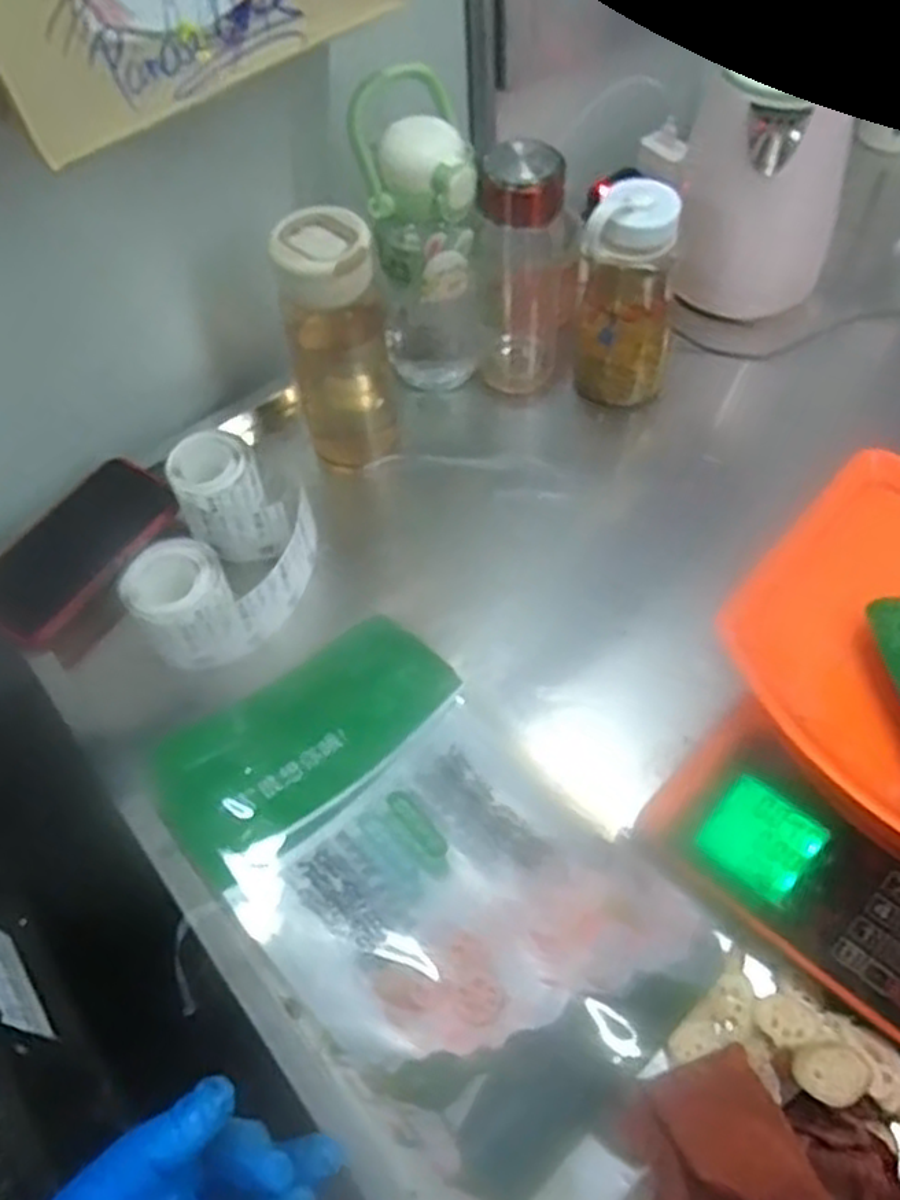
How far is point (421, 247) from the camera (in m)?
0.703
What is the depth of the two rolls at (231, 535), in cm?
70.1
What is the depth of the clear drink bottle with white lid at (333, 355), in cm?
72.7
